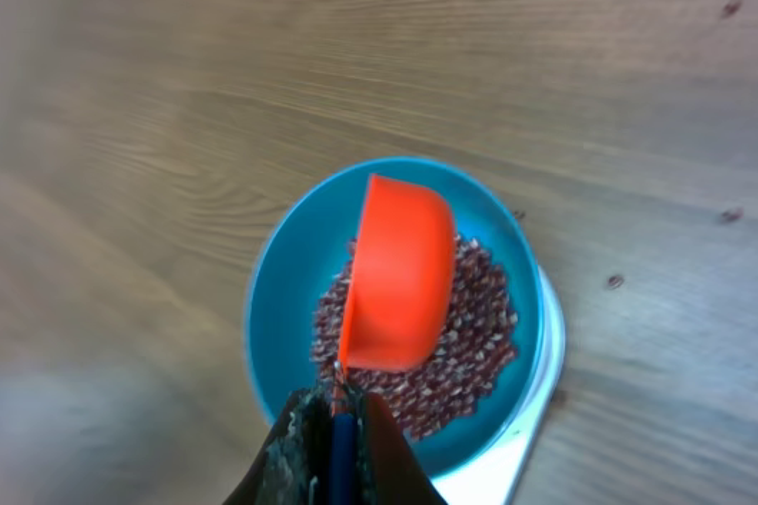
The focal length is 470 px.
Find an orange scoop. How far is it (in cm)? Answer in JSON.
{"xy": [401, 283], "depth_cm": 12.8}
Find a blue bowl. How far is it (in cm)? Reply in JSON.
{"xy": [305, 255], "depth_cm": 30.0}
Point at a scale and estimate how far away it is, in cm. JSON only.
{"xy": [479, 484], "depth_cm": 26.5}
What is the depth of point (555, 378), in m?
0.265
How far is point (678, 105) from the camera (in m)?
0.288
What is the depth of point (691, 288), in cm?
26.0
